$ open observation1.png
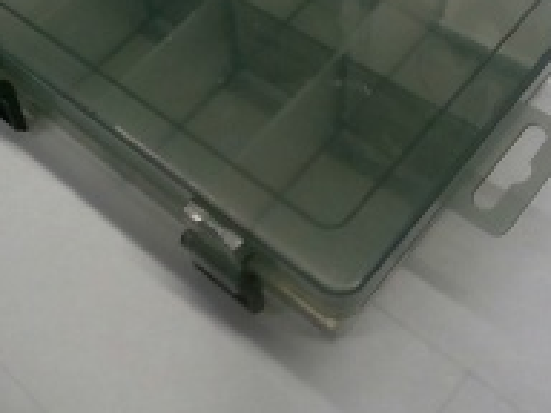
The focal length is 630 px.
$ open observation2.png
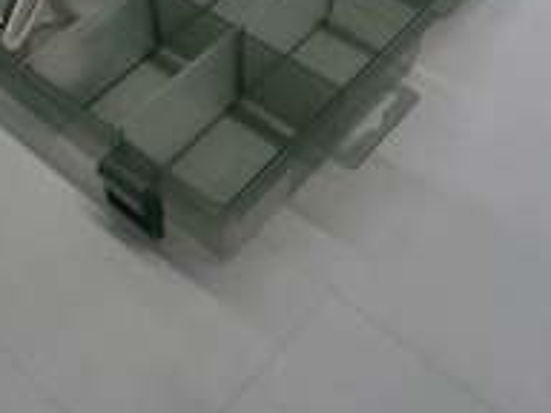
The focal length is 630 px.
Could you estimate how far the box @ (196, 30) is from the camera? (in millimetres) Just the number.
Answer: 250
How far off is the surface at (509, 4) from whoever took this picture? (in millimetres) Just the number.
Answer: 303
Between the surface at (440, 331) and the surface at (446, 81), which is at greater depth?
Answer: surface at (446, 81)
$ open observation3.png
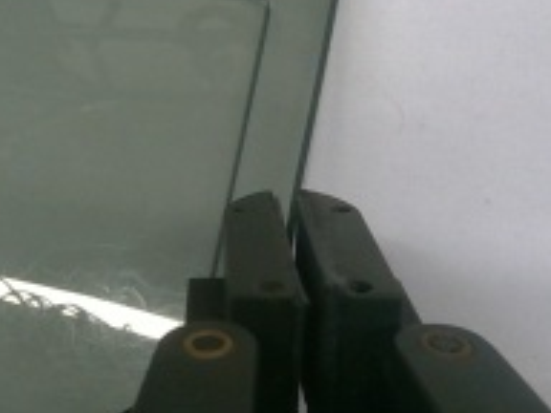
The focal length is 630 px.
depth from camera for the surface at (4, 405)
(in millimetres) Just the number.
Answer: 114
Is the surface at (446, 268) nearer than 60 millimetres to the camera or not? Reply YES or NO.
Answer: NO.
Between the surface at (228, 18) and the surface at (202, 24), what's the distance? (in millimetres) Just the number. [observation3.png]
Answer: 5
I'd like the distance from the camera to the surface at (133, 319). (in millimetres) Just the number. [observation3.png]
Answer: 113
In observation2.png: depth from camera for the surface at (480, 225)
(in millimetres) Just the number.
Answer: 242
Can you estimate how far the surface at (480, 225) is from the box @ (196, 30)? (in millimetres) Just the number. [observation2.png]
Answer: 134
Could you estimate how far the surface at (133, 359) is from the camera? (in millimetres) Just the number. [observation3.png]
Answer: 112
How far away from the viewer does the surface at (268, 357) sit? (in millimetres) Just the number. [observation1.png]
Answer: 193
